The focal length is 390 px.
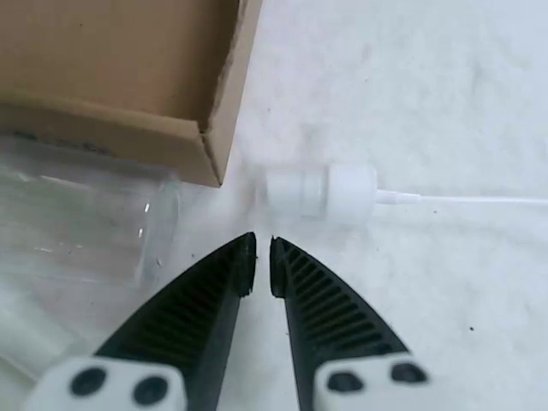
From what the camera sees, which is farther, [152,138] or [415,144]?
[415,144]

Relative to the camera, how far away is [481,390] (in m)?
0.14

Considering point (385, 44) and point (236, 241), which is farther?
point (385, 44)

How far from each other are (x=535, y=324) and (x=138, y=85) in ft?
0.62

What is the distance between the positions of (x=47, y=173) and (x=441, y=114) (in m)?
0.17

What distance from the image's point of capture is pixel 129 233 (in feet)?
0.50

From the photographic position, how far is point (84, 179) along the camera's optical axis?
0.492ft

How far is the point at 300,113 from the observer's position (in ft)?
0.55

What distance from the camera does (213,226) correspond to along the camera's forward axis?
6.09 inches

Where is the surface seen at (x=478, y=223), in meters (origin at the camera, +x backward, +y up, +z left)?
(-0.160, -0.008, -0.081)

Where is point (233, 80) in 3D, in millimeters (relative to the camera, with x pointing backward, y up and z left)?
(-136, 44, 17)

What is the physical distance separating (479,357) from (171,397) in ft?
0.41

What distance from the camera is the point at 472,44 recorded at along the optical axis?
0.592 ft

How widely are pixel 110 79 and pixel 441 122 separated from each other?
0.14 metres

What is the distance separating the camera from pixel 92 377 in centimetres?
7.3

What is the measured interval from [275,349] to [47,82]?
145mm

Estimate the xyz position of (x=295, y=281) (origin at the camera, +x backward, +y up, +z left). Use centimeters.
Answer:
(-11.6, -2.3, -0.4)

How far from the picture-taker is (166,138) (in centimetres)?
11.4

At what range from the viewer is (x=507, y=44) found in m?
0.18

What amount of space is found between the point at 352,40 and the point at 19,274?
169 mm
